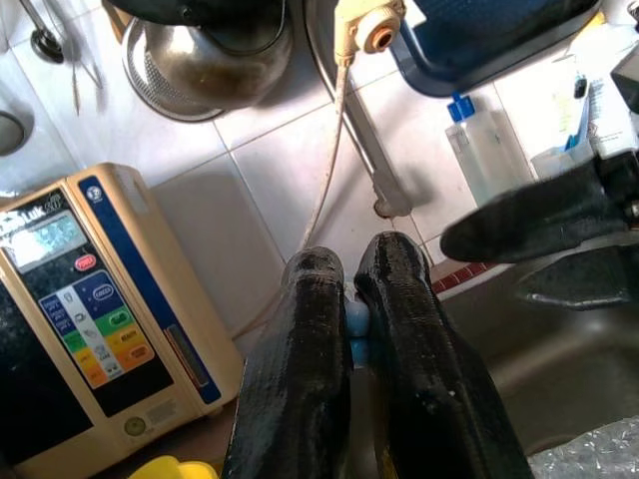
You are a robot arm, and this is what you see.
Estimate depth: the spot at (87, 287). 38.2 centimeters.
How much more distant than the spot at (145, 249) is the spot at (280, 57)? 8.8 centimeters.
If I'm looking through this camera, how far away is the spot at (526, 55)? 54.4 centimeters.
What is the distance between the camera and the spot at (202, 350)? 40.5 centimeters.
Compute the depth of the spot at (383, 47) in camera coordinates. 37.8 centimeters.
